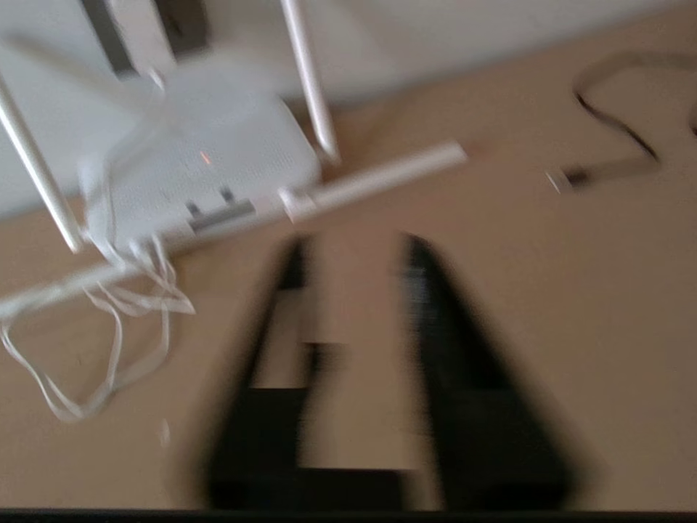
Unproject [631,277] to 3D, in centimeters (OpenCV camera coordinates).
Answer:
(22.3, 1.3, 38.7)

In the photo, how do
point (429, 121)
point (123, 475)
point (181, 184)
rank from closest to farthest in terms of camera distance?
1. point (123, 475)
2. point (181, 184)
3. point (429, 121)

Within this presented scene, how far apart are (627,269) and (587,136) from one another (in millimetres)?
171

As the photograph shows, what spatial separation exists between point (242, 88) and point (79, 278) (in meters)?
0.237

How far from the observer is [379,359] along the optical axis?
1.215 ft

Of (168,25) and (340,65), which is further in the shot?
(340,65)

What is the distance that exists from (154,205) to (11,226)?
6.52 inches

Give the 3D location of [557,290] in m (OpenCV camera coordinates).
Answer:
(0.166, 0.023, 0.387)

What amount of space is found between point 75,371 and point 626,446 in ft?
1.398

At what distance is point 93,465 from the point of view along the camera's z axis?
0.343 metres

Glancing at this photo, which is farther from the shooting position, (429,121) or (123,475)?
(429,121)

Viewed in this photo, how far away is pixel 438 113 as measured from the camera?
543 millimetres

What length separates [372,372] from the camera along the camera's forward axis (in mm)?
364

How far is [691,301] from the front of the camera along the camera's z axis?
369mm

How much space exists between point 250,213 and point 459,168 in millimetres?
214

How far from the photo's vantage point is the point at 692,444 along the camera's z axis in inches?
12.20

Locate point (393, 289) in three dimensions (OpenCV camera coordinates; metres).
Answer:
(0.038, 0.024, 0.404)

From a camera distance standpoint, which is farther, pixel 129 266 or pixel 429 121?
pixel 429 121

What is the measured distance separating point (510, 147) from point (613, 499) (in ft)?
1.085

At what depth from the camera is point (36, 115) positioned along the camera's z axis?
0.362m

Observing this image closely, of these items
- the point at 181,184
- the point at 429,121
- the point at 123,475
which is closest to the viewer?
the point at 123,475

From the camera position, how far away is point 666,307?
1.207 ft

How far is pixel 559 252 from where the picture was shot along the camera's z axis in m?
0.410
